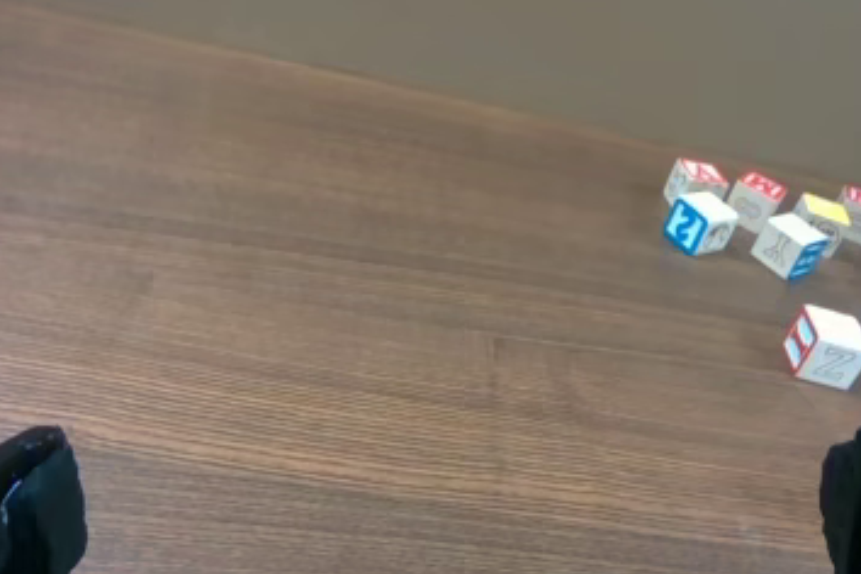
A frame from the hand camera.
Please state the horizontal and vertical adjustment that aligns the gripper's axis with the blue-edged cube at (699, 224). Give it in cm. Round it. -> Right 15 cm, down 17 cm
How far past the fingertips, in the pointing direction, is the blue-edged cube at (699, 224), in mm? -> Roughly 371 mm
